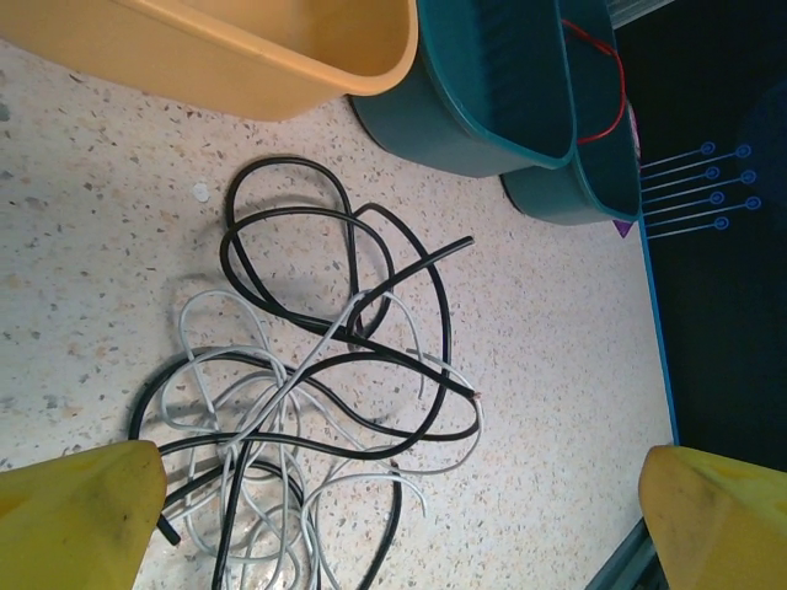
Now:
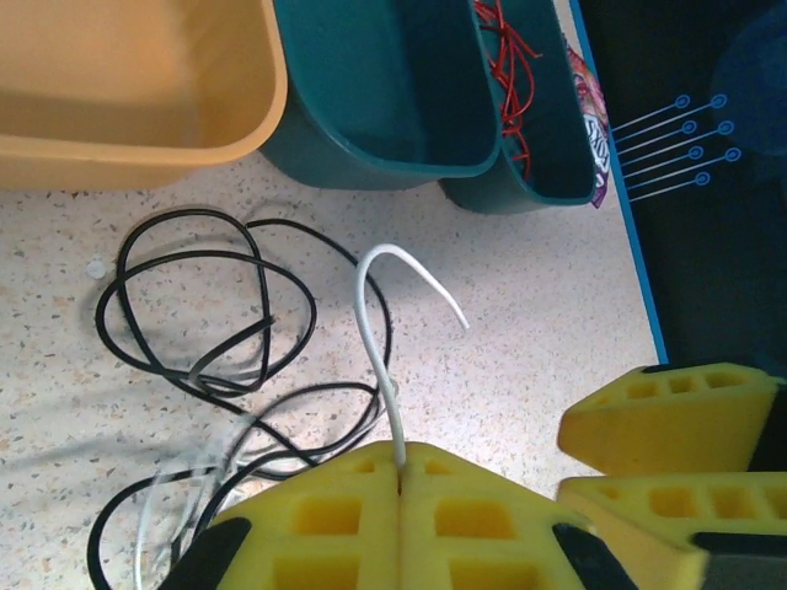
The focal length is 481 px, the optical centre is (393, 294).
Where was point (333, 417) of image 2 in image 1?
[396, 390]
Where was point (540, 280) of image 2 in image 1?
[575, 295]
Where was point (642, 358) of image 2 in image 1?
[653, 391]
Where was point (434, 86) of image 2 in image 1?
[509, 85]
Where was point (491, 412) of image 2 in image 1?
[529, 415]
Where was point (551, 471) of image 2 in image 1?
[576, 485]
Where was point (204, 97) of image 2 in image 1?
[317, 45]
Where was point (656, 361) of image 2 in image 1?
[664, 396]
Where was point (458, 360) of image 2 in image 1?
[504, 357]
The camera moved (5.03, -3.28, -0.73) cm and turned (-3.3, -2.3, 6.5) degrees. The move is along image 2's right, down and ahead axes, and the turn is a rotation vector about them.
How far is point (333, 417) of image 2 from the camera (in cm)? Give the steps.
In image 1: (396, 390)
Lens distortion: small
Without the rotation = (396, 390) rotated by (3.3, 2.3, -6.5) degrees = (424, 360)
Disparity in x = 424 − 333 = 91 px
Pixels from centre = 424 − 393 = 31 px
Depth = (focal length × move right − pixels from centre × move ahead) / disparity = (481 × 5.03 − 31 × (-0.73)) / 91 = (2419.43 − (-22.63)) / 91 = 2442.06 / 91 = 26.8 cm
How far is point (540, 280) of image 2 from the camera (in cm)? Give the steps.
In image 1: (575, 295)
Lens distortion: small
Without the rotation = (575, 295) rotated by (3.3, 2.3, -6.5) degrees = (595, 245)
Disparity in x = 595 − 540 = 55 px
Pixels from centre = 595 − 393 = 202 px
Depth = (focal length × move right − pixels from centre × move ahead) / disparity = (481 × 5.03 − 202 × (-0.73)) / 55 = (2419.43 − (-147.46)) / 55 = 2566.89 / 55 = 46.7 cm
